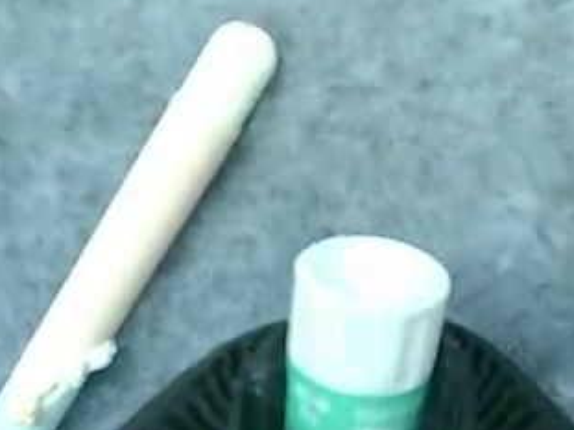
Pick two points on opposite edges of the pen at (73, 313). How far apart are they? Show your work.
Real span: about 1.2 cm
Edges: (52, 301), (112, 336)
Span in pixels = sqrt((112 - 52)^2 + (336 - 301)^2) = 69 px
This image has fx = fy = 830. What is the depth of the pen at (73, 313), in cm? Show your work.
Depth = focal length * real span / span in pixels = 830 * 1.2 / 69 = 14.4 cm
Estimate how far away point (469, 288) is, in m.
0.144
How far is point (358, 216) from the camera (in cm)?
14.4
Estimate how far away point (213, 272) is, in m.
0.151
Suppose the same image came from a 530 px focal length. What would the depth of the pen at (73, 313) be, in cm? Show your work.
Depth = focal length * real span / span in pixels = 530 * 1.2 / 69 = 9.2 cm
